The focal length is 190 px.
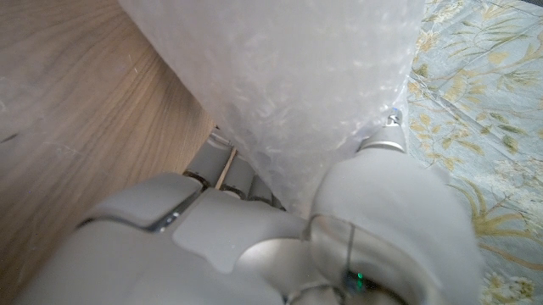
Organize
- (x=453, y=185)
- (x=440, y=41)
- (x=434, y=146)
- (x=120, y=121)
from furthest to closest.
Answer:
(x=440, y=41), (x=434, y=146), (x=453, y=185), (x=120, y=121)

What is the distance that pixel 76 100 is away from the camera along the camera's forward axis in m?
0.163

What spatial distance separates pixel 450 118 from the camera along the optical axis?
1.612 feet

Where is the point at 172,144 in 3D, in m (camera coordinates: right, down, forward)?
(-0.132, -0.018, 0.243)

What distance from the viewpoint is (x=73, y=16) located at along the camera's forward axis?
7.57 inches

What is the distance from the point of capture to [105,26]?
223 mm

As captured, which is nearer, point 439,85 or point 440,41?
point 439,85

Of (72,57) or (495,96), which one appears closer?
(72,57)

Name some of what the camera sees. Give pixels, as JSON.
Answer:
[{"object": "roll", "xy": [288, 93]}]

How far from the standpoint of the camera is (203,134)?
12.29 inches

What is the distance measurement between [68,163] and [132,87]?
0.381ft

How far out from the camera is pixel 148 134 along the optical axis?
21.4 cm

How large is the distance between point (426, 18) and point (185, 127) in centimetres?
91.4

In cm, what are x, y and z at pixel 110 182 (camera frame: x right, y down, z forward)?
(-14.0, 1.8, 16.1)

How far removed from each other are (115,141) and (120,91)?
6.1cm

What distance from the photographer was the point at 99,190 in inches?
5.95

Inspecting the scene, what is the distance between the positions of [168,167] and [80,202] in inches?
3.47

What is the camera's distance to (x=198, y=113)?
32.7cm
